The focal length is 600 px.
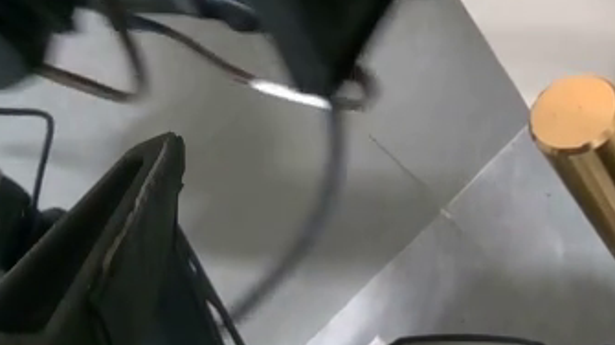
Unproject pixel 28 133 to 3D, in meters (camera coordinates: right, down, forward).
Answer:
(-0.336, -0.048, 0.770)

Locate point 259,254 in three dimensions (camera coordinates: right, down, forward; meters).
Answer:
(-0.076, 0.134, 1.005)

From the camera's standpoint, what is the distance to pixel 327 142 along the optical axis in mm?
924

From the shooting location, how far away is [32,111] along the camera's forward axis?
754 mm

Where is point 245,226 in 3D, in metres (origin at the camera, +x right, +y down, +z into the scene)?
(-0.095, 0.085, 0.963)

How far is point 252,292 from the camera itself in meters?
1.045

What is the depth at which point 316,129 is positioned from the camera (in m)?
0.906

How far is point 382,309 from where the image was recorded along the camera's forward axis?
3.367 ft

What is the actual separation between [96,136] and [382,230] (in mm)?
497

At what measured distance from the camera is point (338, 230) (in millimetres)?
1031

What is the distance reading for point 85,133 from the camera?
31.08 inches

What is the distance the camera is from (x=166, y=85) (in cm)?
78.8

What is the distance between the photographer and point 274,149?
2.943 ft
